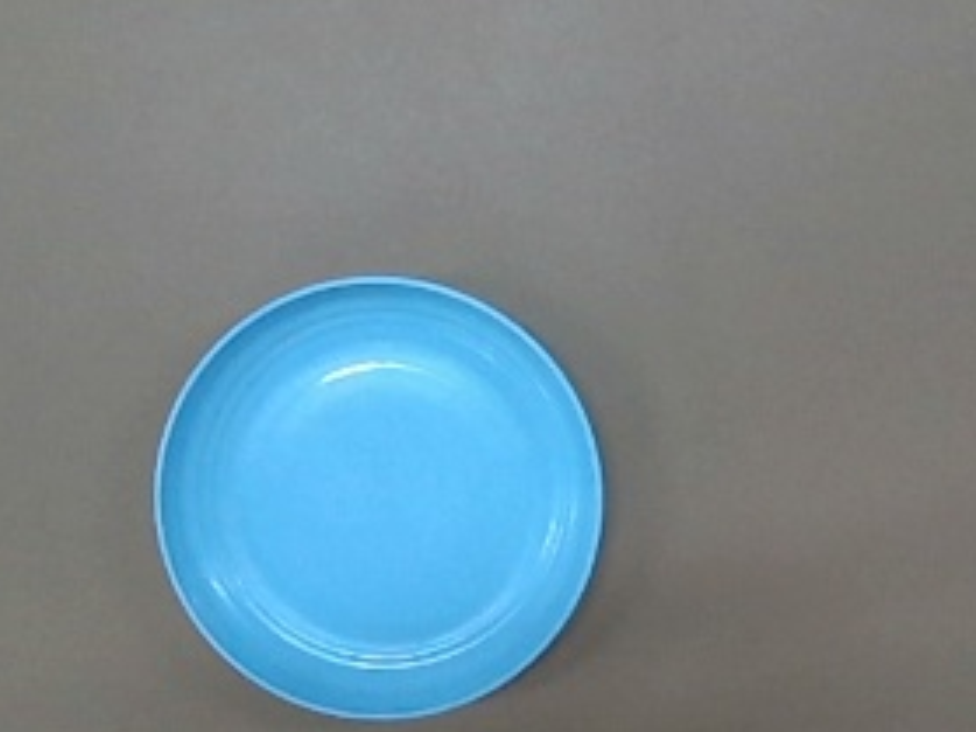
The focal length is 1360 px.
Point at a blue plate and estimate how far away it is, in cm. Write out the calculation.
Location: (383, 474)
Opposite edges: (159, 497), (599, 497)
Apparent size = 599 − 159 = 440 px
True size ≈ 19.5 cm
Depth = focal length × true size ÷ apparent size = 1360 × 19.5 ÷ 440 = 60.3 cm
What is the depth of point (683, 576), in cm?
62.9
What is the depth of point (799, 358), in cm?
62.2
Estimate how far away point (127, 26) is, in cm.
60.3
